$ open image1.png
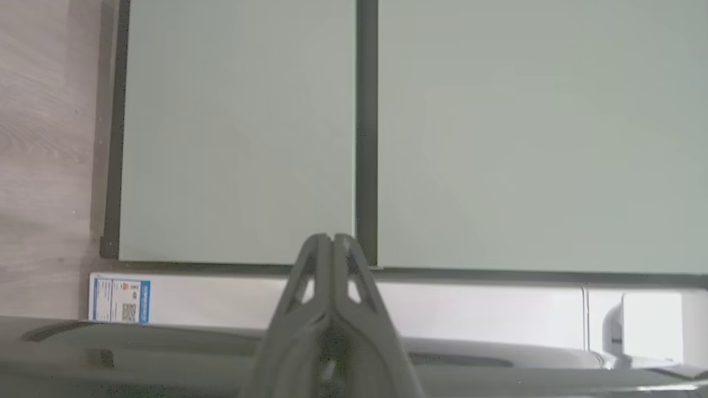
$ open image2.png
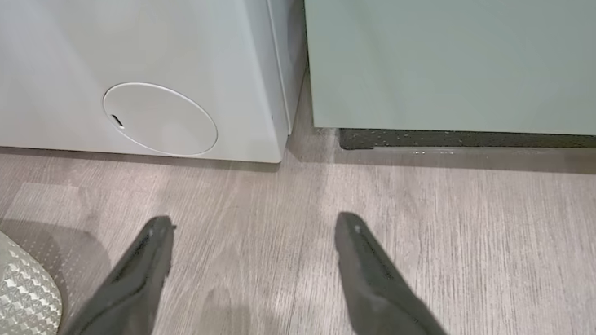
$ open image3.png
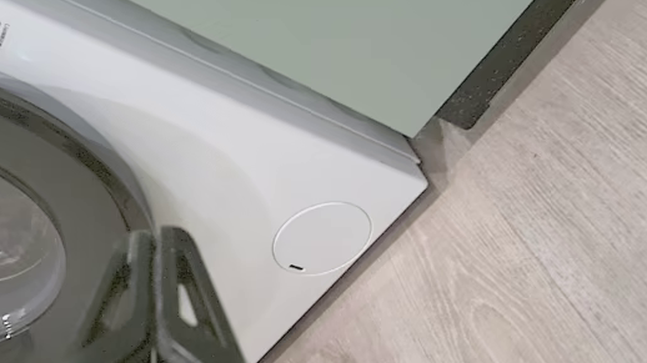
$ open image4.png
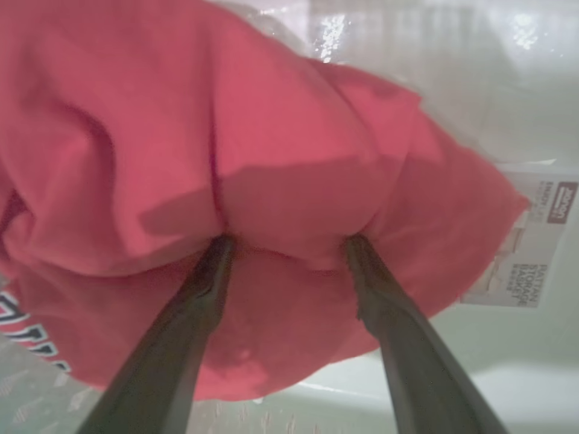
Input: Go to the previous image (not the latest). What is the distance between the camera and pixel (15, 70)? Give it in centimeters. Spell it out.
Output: Forty-nine centimetres
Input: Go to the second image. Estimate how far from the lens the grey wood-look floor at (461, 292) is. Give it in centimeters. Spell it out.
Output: Thirty-six centimetres
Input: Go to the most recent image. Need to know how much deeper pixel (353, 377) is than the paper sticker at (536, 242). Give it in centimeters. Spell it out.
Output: Four centimetres
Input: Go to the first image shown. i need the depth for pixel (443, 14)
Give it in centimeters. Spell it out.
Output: Fifty-four centimetres
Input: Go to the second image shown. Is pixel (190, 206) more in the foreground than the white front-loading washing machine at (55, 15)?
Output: No
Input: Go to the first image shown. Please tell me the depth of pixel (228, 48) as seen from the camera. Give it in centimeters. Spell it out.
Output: Sixty-three centimetres
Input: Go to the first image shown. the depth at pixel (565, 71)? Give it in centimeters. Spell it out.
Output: Forty-nine centimetres
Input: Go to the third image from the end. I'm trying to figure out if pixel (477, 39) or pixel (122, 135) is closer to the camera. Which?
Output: Pixel (477, 39)
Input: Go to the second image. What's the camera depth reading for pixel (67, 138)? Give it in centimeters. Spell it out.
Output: Forty-three centimetres
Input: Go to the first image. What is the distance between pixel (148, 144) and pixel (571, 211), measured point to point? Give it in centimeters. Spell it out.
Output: Fifty-eight centimetres
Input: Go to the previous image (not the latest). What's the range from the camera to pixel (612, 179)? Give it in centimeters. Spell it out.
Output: Sixty centimetres
